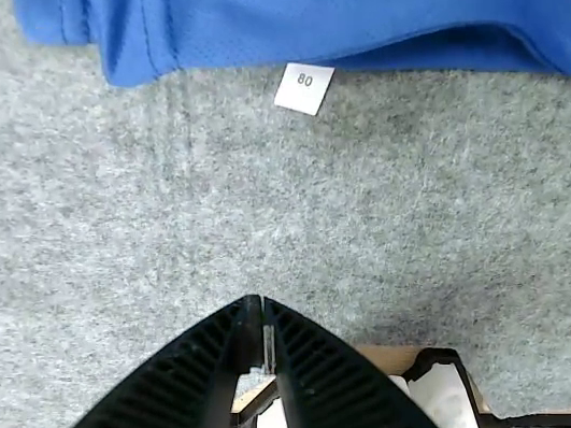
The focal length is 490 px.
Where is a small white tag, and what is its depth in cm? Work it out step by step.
Location: (304, 90)
Opposite edges: (280, 80), (325, 92)
Span in the image = √((325 − 280)² + (92 − 80)²) = 47 px
Real span ≈ 1.4 cm
Distance from the camera = focal length × real span / span in the image = 490 × 1.4 / 47 = 14.6 cm
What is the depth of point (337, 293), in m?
0.198
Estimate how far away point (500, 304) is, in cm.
20.9
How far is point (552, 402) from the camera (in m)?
0.249
